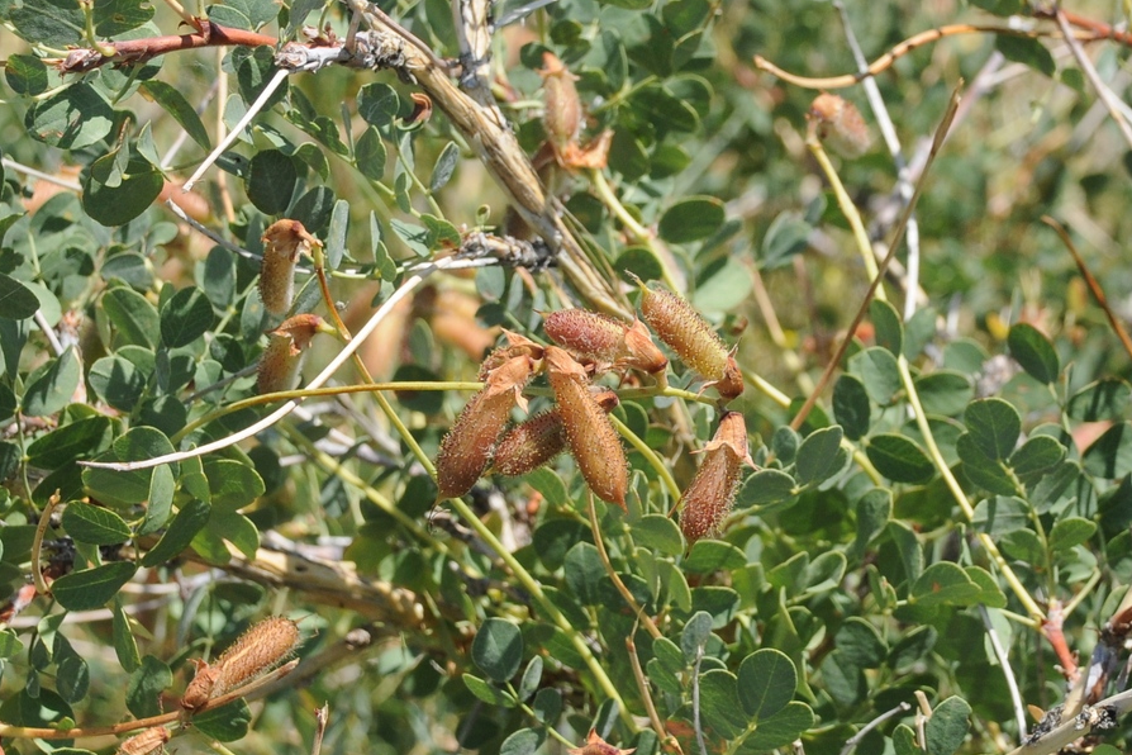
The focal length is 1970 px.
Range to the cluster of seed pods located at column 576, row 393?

20.9 centimetres

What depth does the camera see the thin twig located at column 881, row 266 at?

25.2 centimetres

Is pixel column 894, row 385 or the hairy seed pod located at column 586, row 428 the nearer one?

the hairy seed pod located at column 586, row 428

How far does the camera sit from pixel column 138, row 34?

22.7 centimetres

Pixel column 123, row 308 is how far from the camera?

24.9 centimetres

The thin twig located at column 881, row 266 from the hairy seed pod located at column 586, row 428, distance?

6.0 centimetres

